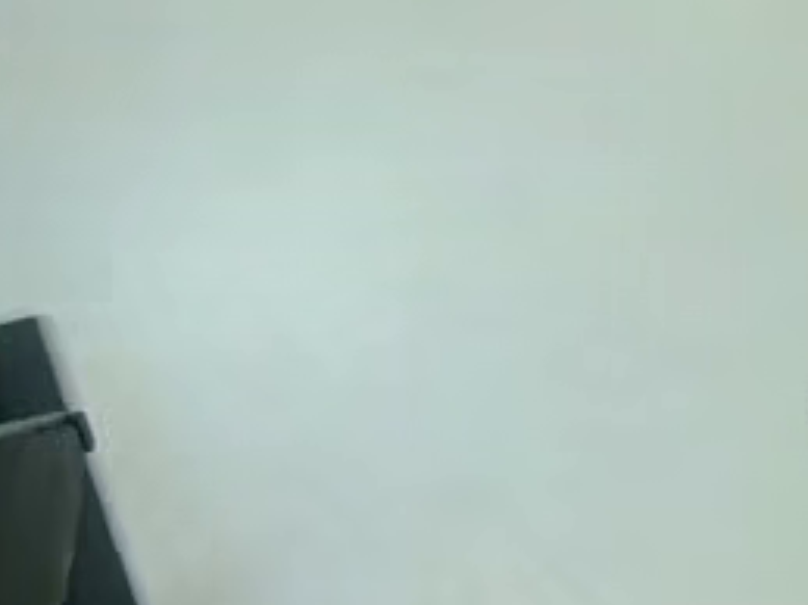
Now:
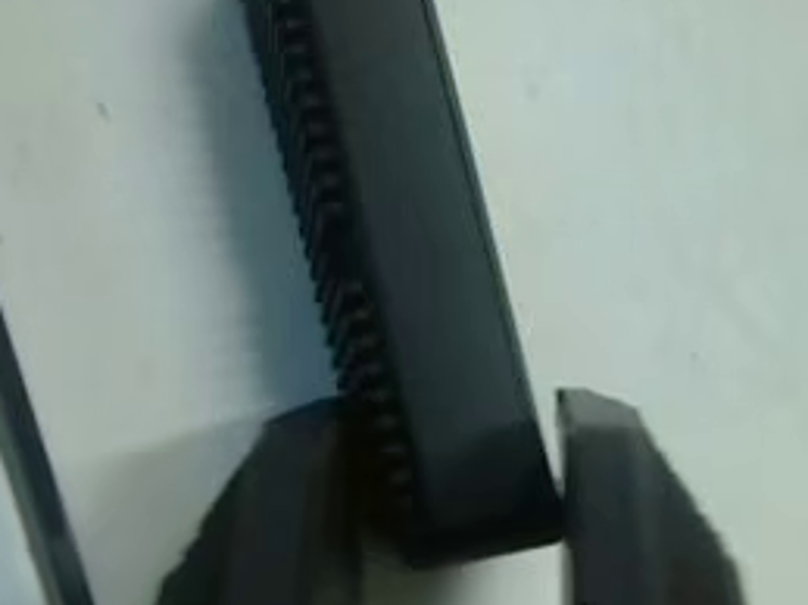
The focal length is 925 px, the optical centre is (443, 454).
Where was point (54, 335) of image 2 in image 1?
out of view
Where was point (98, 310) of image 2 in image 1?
out of view
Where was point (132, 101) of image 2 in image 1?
out of view
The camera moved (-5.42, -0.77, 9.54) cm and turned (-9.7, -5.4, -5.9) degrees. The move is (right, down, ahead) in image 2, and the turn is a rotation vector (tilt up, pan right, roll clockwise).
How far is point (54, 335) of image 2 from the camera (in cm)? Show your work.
In image 1: out of view, so can't triangulate
Estimated depth: about 10.9 cm
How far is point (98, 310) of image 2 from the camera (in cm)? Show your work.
In image 1: out of view, so can't triangulate
Estimated depth: about 11.1 cm
